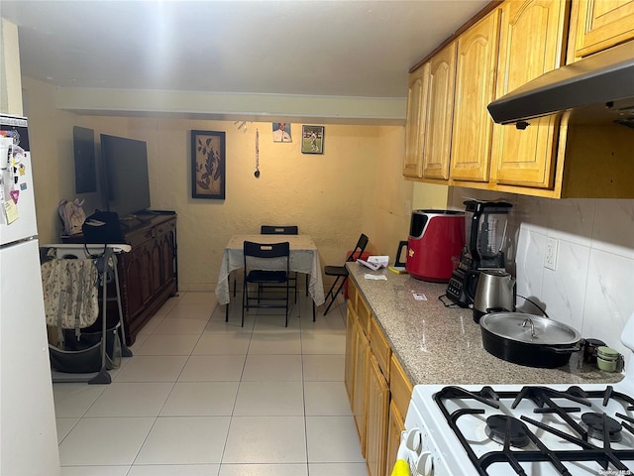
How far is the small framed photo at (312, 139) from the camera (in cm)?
523.8
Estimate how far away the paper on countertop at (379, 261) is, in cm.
272.1
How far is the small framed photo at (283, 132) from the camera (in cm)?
520.7
